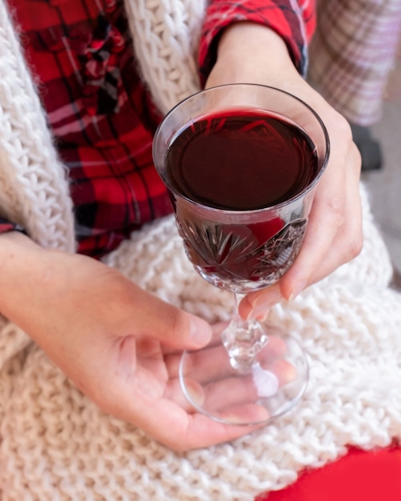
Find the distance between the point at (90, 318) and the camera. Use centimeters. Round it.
44 cm
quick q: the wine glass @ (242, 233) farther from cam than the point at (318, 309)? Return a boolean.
false
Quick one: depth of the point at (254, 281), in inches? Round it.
16 in
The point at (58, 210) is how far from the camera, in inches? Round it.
19 in
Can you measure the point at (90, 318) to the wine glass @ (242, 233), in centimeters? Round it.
11 cm
